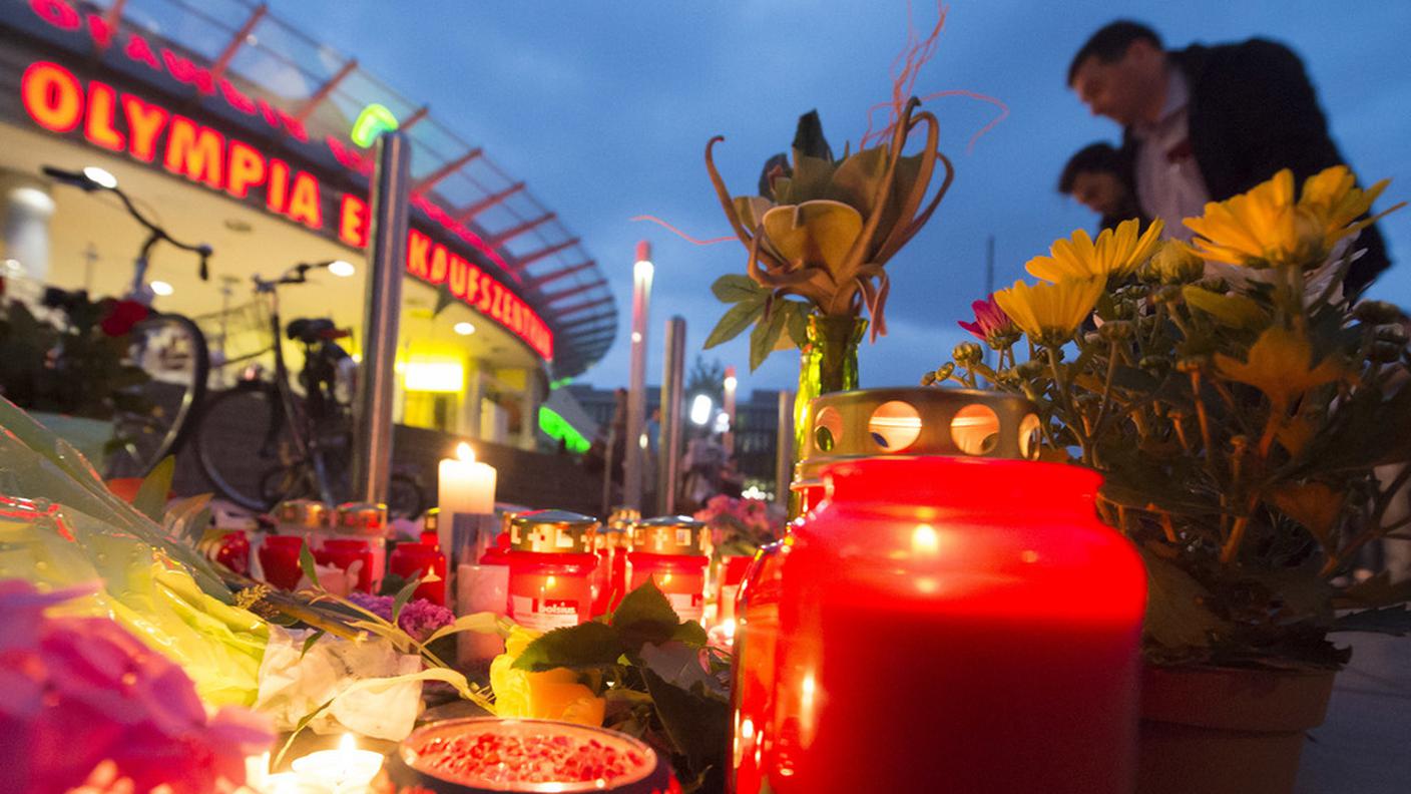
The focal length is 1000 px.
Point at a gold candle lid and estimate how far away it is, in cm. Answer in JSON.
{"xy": [917, 427], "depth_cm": 29.1}
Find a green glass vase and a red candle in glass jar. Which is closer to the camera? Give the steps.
Green glass vase: at (824, 372), depth ≈ 55.5 cm
Red candle in glass jar: at (943, 638), depth ≈ 26.4 cm
Depths: 26.4 < 55.5
Answer: red candle in glass jar
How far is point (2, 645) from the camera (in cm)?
19.6
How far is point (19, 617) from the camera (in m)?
0.199
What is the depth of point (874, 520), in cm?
27.6
